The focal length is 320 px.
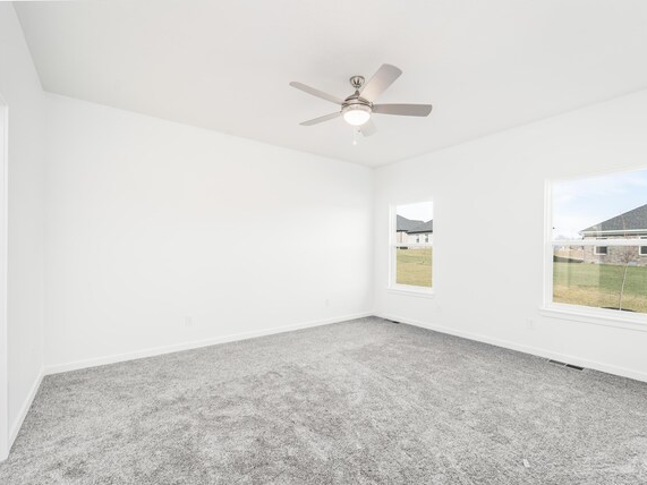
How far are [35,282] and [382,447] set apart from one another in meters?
3.06

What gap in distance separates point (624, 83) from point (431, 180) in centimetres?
238

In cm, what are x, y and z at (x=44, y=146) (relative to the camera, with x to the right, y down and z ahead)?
(-262, -90, 314)

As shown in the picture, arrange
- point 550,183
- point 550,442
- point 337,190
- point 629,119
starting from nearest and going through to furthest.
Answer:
point 550,442 < point 629,119 < point 550,183 < point 337,190

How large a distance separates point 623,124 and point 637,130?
0.13 metres

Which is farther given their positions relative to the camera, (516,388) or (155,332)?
(155,332)

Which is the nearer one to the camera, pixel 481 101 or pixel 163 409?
pixel 163 409

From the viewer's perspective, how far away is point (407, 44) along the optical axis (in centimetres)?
232

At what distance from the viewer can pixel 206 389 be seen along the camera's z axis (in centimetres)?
284

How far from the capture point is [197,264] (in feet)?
13.2

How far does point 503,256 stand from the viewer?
3.98 meters

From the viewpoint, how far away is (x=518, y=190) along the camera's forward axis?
384 centimetres

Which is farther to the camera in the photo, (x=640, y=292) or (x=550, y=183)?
(x=550, y=183)

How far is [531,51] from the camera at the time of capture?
2.37 m

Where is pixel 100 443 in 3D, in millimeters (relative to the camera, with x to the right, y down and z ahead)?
(-1391, 1255, 2074)

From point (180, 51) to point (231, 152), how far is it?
1.80m

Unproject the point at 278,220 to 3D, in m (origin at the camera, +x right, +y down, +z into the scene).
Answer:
(-0.65, -0.32, 4.71)

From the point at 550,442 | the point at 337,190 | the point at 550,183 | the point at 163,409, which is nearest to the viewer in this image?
the point at 550,442

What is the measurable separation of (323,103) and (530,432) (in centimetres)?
323

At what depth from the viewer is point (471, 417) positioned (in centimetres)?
233

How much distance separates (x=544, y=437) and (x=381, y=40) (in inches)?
114

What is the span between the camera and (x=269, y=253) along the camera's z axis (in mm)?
4627

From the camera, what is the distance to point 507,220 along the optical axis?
13.0ft
